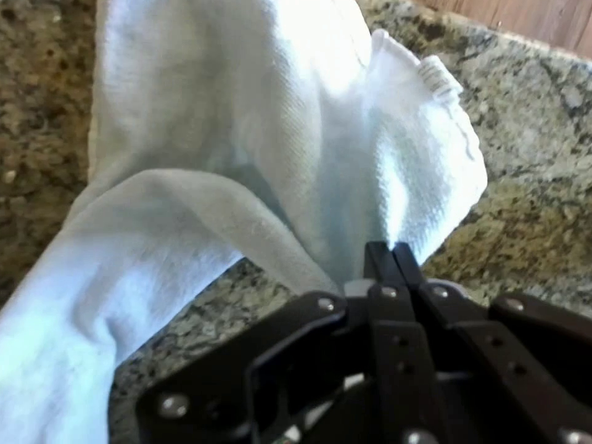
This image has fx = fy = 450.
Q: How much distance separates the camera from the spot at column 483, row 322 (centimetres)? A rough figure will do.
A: It's about 10 centimetres away.
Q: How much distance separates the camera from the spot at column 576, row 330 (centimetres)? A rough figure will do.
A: It's about 11 centimetres away.
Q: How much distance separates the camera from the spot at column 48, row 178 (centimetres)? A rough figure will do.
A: It's about 29 centimetres away.
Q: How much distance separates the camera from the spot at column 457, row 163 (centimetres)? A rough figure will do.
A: It's about 15 centimetres away.
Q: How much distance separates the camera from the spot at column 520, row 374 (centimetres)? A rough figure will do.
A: It's about 9 centimetres away.
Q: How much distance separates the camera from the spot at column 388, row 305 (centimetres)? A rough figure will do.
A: It's about 12 centimetres away.
